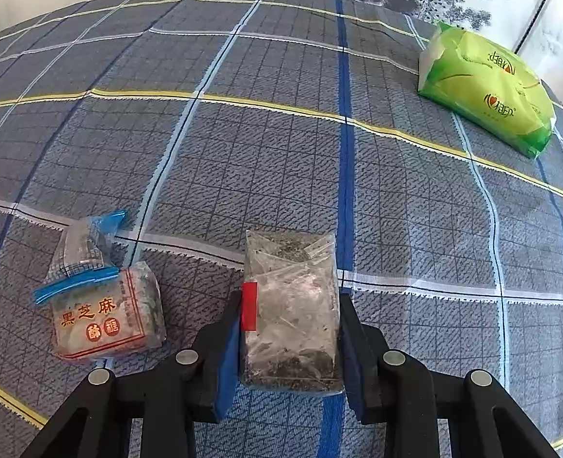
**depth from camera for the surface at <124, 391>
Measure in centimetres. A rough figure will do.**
I'd say 7cm.

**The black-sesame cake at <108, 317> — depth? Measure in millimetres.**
I'd say 97mm.

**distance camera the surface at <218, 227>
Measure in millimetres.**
It's 145mm away.

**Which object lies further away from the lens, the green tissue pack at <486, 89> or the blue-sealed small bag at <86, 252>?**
the green tissue pack

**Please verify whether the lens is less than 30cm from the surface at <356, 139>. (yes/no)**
yes

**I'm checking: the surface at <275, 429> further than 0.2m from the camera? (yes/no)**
no

